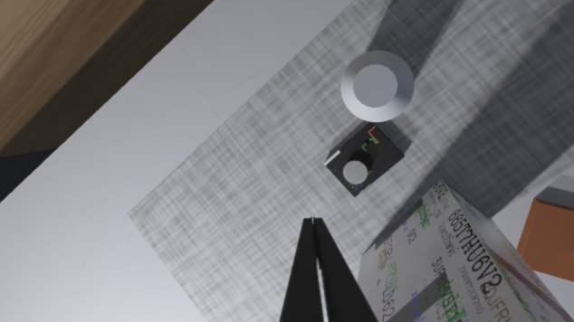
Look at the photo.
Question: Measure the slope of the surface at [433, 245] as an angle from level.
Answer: ~90 deg.

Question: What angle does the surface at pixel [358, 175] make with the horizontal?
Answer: ~0 deg.

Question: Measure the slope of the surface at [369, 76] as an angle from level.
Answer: ~0 deg.

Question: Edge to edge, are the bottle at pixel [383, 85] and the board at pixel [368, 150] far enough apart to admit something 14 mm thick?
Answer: No.

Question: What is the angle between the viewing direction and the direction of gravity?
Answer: ~20 deg.

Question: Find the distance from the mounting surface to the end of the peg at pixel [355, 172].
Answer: ~9 mm.

